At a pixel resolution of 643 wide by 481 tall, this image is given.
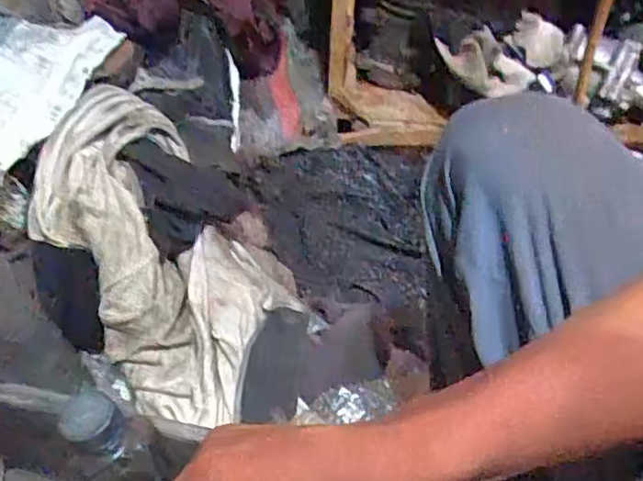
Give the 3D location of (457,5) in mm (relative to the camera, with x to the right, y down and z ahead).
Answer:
(179, -310, 852)

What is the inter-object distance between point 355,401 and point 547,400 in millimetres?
377

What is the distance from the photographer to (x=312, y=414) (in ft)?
2.118

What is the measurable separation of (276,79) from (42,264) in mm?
479

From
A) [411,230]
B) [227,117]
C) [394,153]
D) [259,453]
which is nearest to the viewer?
[259,453]

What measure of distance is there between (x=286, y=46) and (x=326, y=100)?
0.121 metres

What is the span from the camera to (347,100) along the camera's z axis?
1.043 m

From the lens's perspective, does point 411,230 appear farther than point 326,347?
Yes

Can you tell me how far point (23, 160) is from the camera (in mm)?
724

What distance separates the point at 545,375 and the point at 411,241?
66.4 centimetres

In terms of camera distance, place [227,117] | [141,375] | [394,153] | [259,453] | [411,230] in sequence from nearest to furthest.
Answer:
[259,453] < [141,375] < [227,117] < [411,230] < [394,153]

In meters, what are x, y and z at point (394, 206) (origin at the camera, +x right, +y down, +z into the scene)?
(0.114, -0.054, 1.007)

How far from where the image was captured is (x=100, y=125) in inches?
29.42

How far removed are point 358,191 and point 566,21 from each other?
392mm

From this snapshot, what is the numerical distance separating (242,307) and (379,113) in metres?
0.469

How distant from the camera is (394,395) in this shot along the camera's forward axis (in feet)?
2.195

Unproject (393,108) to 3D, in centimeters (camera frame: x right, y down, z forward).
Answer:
(11.8, -21.6, 106.3)

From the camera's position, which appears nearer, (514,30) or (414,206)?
(514,30)

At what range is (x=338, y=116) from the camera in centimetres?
105.6

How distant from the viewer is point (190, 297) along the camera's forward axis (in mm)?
738

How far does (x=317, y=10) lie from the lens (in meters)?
1.052

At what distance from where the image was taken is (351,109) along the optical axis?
3.458 ft

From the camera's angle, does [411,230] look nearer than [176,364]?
No
